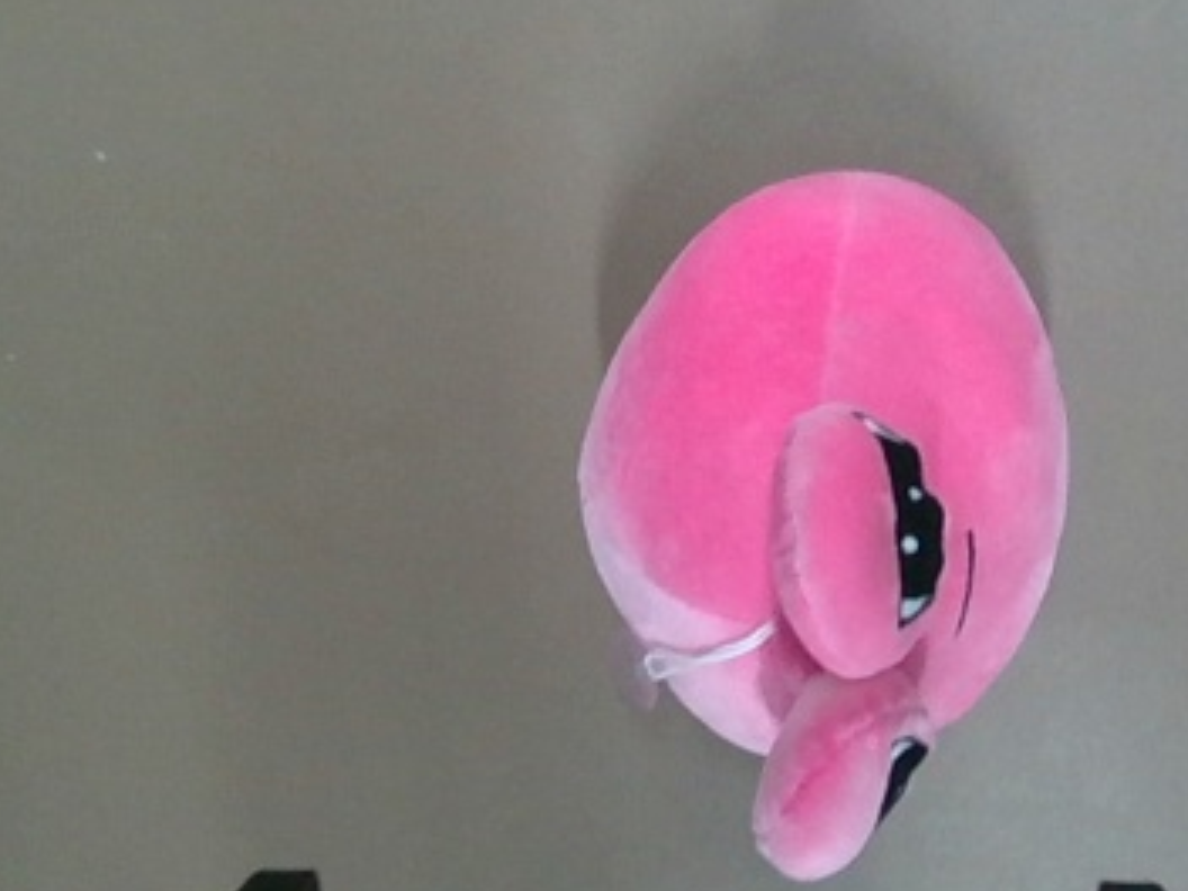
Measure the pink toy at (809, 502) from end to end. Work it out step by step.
Physical size ≈ 16.4 cm
Edges: (668, 683), (1002, 255)
Size in the image = √((1002 - 668)² + (683 - 255)²) = 543 px
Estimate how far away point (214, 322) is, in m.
0.495
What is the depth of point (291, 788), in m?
0.551
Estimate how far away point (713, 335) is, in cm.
37.1
